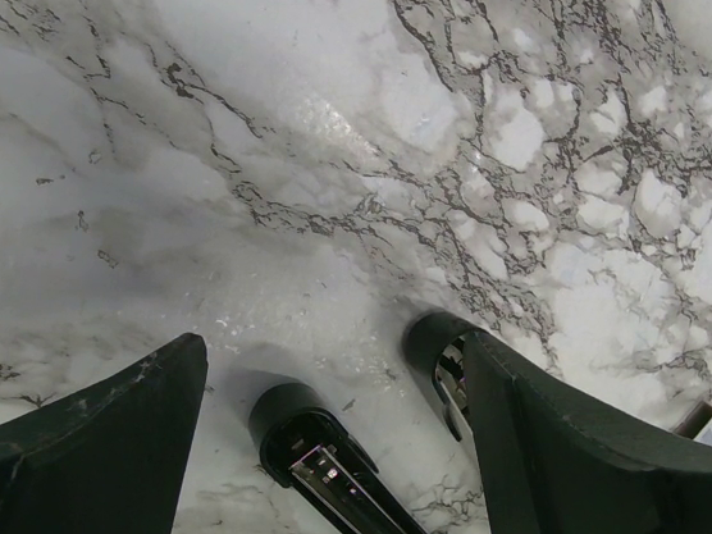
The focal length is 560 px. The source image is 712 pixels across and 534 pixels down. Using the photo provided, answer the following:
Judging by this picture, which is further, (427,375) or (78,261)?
(427,375)

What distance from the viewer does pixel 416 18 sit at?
0.17 m

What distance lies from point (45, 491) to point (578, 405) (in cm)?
8.1

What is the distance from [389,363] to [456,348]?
32 millimetres

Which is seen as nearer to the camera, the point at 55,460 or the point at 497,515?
the point at 55,460

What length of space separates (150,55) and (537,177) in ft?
0.46

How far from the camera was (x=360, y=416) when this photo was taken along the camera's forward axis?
216 mm

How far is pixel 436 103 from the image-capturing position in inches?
7.22

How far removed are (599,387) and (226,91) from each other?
22.5 cm

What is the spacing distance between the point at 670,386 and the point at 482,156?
0.638ft

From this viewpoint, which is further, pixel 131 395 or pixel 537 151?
pixel 537 151

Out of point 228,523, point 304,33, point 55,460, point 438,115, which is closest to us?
point 55,460

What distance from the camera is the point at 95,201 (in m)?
0.15

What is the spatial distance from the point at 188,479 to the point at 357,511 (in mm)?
60

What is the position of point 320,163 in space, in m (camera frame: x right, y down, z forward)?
(-0.011, -0.032, 0.174)

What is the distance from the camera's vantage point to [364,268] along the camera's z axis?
19.4 centimetres

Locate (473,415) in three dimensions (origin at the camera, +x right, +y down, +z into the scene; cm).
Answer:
(2.9, 3.7, 13.7)

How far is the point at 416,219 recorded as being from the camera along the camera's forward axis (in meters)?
0.20

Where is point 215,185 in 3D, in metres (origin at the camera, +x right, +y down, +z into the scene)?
(-0.041, -0.024, 0.163)

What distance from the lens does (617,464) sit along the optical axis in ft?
0.21

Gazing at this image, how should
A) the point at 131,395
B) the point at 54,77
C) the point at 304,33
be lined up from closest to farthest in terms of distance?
the point at 131,395 → the point at 54,77 → the point at 304,33

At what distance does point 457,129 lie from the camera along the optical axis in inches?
7.49

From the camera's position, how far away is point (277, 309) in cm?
18.5
